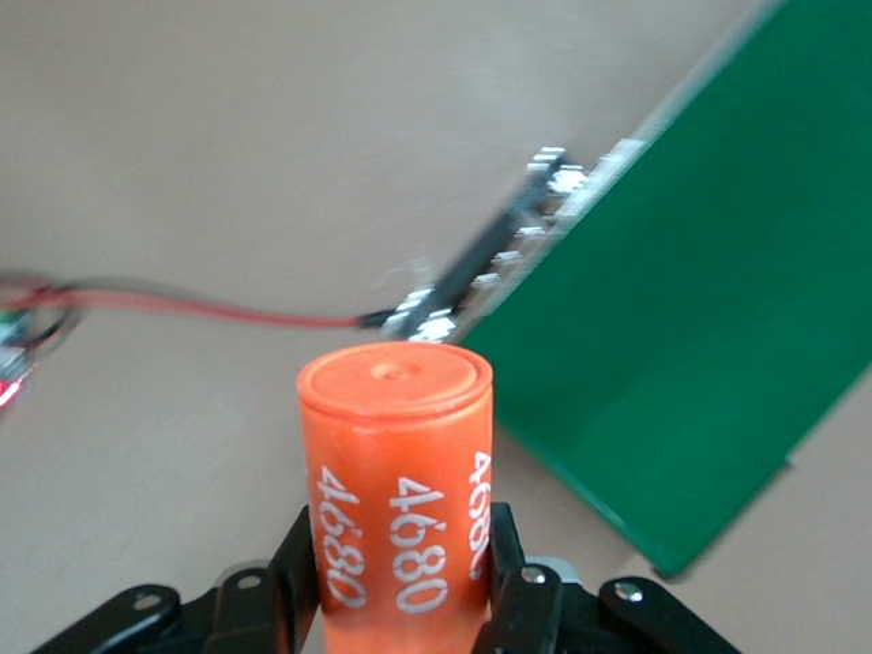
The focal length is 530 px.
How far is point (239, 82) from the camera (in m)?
0.285
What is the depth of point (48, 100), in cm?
28.1
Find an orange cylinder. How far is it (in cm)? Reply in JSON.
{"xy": [395, 414], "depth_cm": 10.5}
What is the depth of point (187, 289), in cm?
29.0
